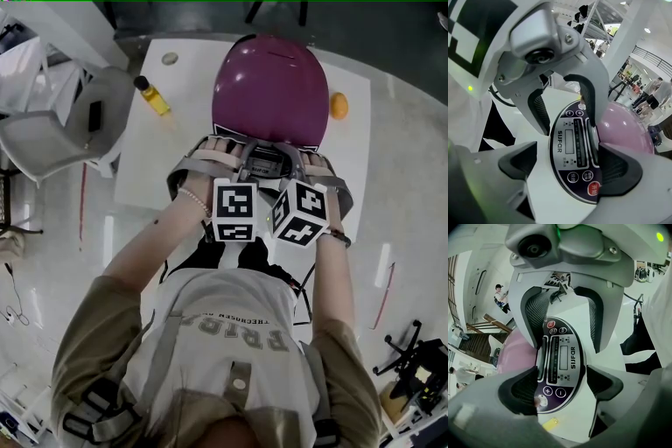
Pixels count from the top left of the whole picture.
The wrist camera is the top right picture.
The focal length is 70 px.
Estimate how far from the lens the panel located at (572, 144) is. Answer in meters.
The camera is 0.107 m from the panel located at (572, 144).
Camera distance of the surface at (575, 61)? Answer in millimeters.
Around 65 mm.
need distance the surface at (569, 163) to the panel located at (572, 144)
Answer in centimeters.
My estimate is 2.8 cm.
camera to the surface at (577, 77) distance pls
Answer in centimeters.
It's 7.8 cm away.
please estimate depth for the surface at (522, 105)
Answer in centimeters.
It's 10.7 cm away.
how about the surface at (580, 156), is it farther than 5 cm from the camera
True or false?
true
